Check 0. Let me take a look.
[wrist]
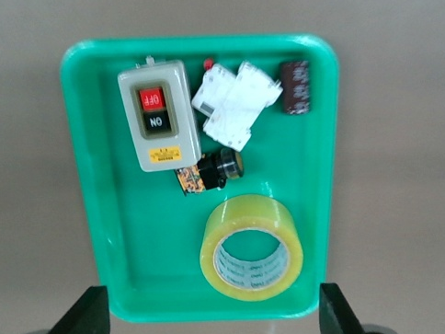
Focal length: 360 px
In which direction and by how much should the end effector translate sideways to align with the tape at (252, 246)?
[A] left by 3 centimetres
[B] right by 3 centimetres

B

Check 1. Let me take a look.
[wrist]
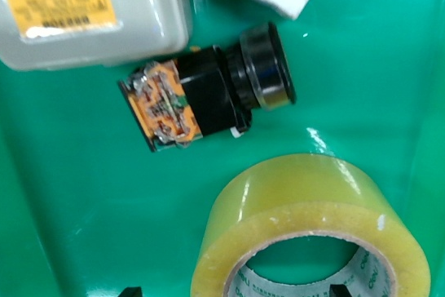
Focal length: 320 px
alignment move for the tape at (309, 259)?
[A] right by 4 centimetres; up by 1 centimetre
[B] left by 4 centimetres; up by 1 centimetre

A

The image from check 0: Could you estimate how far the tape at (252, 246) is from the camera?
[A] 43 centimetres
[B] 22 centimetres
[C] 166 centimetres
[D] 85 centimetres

A

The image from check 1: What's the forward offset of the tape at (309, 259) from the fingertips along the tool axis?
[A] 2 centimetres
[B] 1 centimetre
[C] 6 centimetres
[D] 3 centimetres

D

